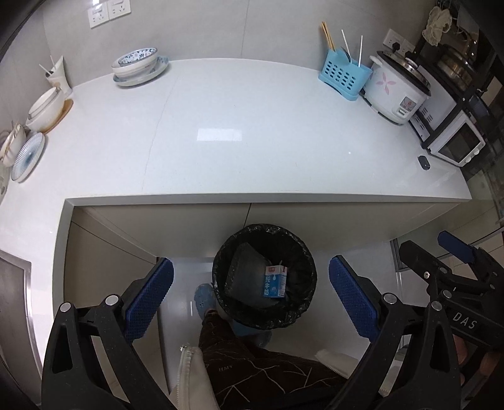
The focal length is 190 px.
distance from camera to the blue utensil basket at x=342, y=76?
Estimated at 47.9 cm.
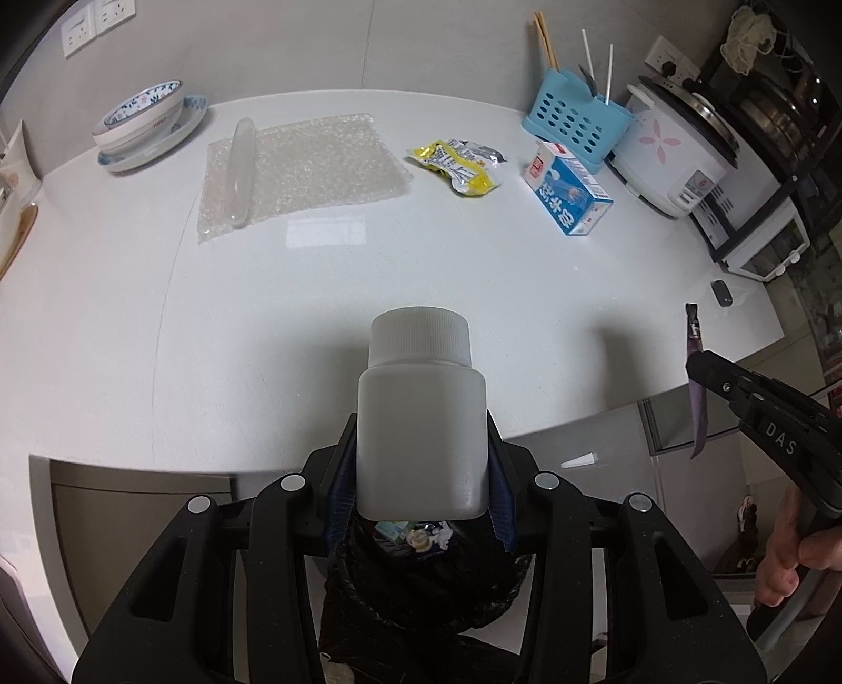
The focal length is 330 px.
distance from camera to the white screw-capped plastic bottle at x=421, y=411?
Estimated at 9.2 cm.
